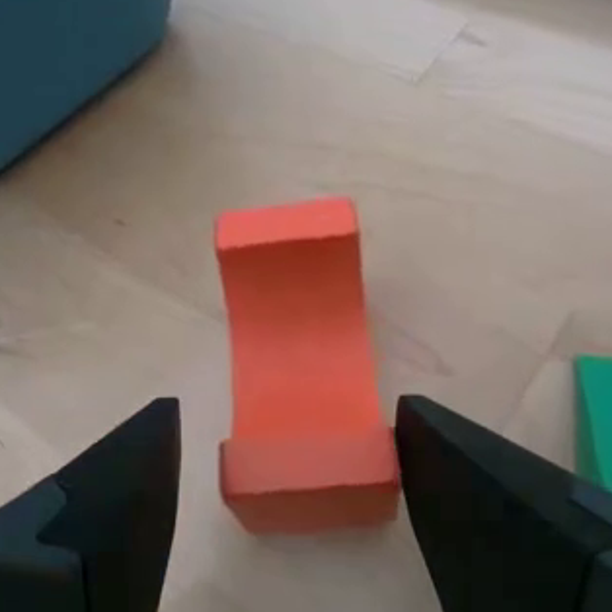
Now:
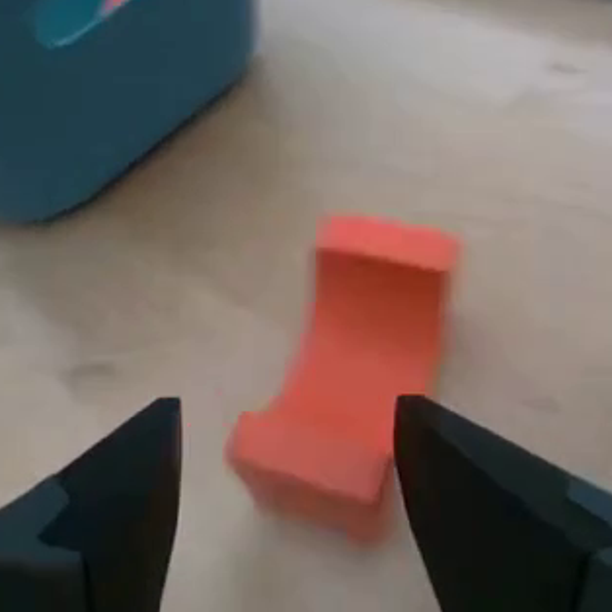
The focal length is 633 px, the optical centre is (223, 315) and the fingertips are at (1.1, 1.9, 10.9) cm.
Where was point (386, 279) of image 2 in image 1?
[308, 258]
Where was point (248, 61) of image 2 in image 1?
[159, 34]
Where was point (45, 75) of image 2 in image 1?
out of view
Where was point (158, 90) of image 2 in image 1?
[62, 62]
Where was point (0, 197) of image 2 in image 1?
out of view
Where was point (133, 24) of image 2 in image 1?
out of view
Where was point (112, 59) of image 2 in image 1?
[7, 26]
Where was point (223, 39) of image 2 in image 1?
[129, 10]
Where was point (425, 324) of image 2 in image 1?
[351, 302]
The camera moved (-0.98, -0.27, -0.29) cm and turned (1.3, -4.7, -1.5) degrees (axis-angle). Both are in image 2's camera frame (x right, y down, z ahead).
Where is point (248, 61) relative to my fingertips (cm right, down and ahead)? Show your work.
Same point in image 1: (159, 34)
Lens distortion: small
Corrected for the turn = (159, 34) rotated by (-1.3, 4.7, 1.5) degrees = (219, 51)
Parallax in x = 219 - 248 = -29 px
Pixels from centre = 219 - 223 = -4 px
Depth = (focal length × move right - pixels from centre × move ahead) / parallax = (633 × (-0.98) - (-4) × (-0.29)) / (-29) = (-620.34 - 1.16) / (-29) = -621.5 / (-29) = 21.4 cm
Right of the camera = (x - centre x) × depth / focal length = (248 - 223) × 21.4 / 633 = 0.8 cm
Down from the camera = (y - centre y) × depth / focal length = (61 - 315) × 21.4 / 633 = -8.6 cm
Offset = (right, down, depth) - fingertips = (0.8, -8.6, 21.4) - (1.1, 1.9, 10.9) = (-0.3, -10.5, 10.5) cm
Between the fingers? no
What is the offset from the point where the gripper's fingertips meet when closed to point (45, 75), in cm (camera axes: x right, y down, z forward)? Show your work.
Same point in image 1: out of view, so can't triangulate
Depth ≈ 15.4 cm
Right of the camera = (x - centre x) × depth / focal length = (45 - 223) × 15.4 / 633 = -4.3 cm
Down from the camera = (y - centre y) × depth / focal length = (75 - 315) × 15.4 / 633 = -5.8 cm
Offset = (right, down, depth) - fingertips = (-4.3, -5.8, 15.4) - (1.1, 1.9, 10.9) = (-5.4, -7.7, 4.5) cm
Between the fingers? no
